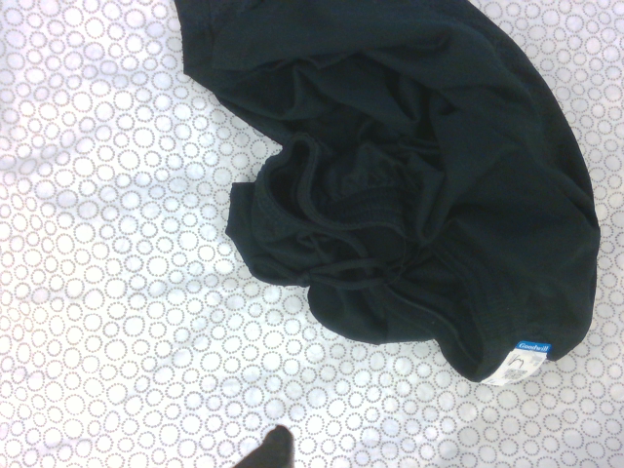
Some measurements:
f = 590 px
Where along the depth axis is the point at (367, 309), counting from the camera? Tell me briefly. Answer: The estimated depth of the point at (367, 309) from the camera is 42.9 cm.
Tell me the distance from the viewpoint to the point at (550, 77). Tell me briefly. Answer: Measured from the camera, the point at (550, 77) is 46.2 cm away.
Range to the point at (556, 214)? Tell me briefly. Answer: Along the camera's viewing axis, the point at (556, 214) is 41.1 cm out.
